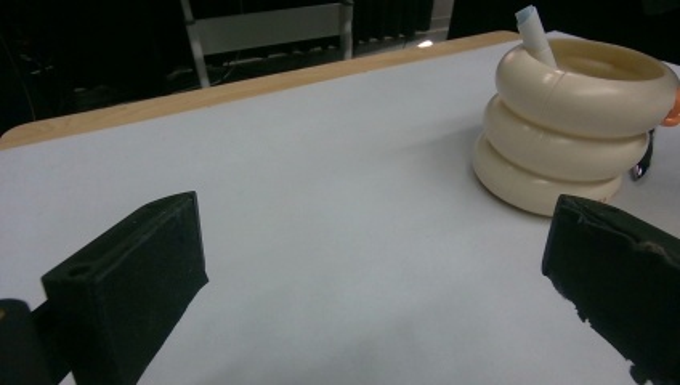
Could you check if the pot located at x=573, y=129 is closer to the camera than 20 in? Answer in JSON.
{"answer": true}

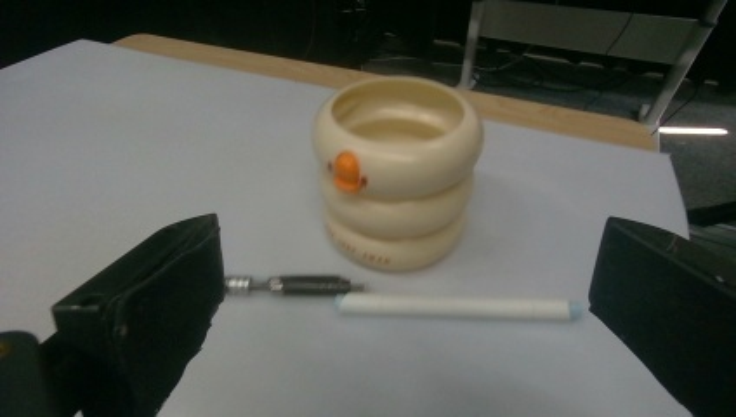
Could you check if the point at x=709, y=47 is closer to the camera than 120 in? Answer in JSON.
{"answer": true}

